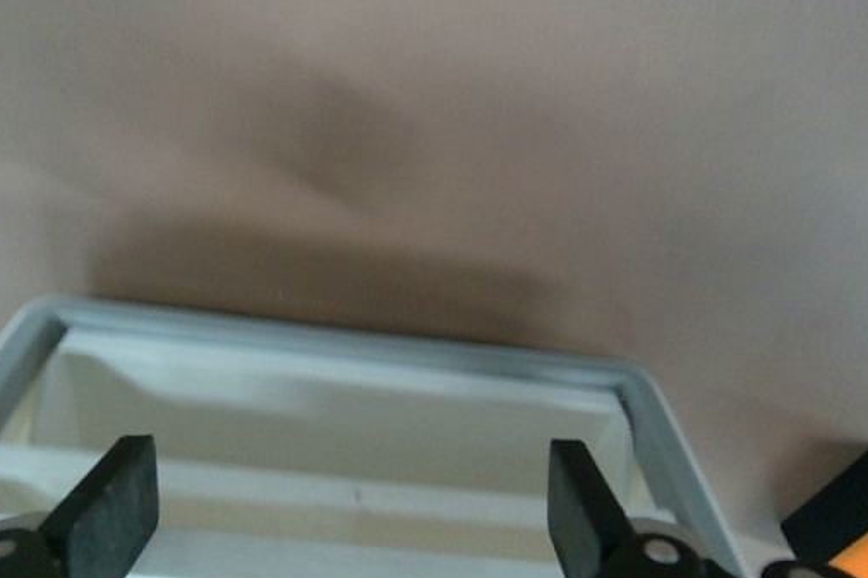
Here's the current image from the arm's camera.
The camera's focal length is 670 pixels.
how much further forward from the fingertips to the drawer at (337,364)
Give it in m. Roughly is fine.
0.12
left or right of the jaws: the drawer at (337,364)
left
